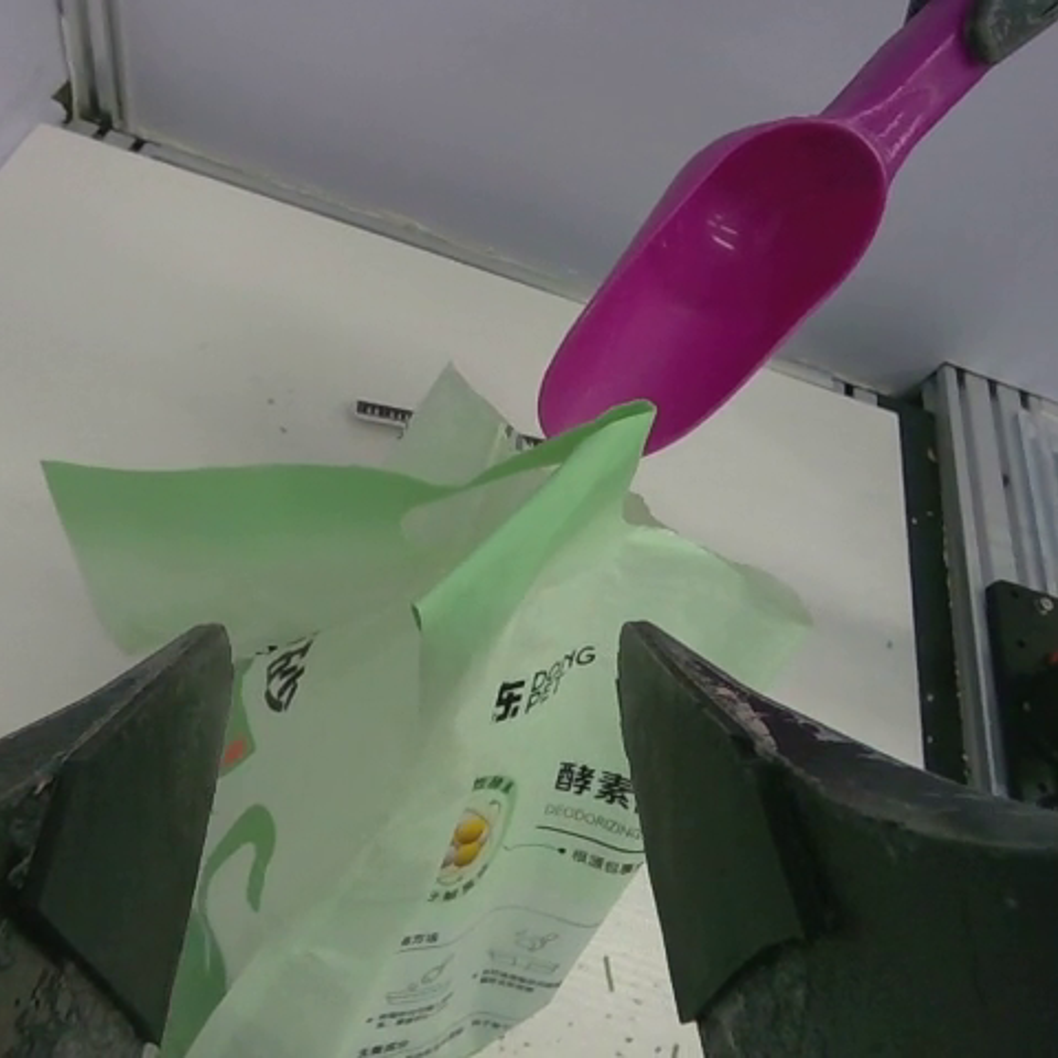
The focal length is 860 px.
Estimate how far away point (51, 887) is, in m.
0.078
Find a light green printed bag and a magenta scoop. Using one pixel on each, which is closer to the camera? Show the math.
Light green printed bag: pixel (422, 849), depth ≈ 22.4 cm
Magenta scoop: pixel (768, 219), depth ≈ 25.3 cm
Depths: 22.4 < 25.3
Answer: light green printed bag
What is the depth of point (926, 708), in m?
0.552
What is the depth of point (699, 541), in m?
0.573
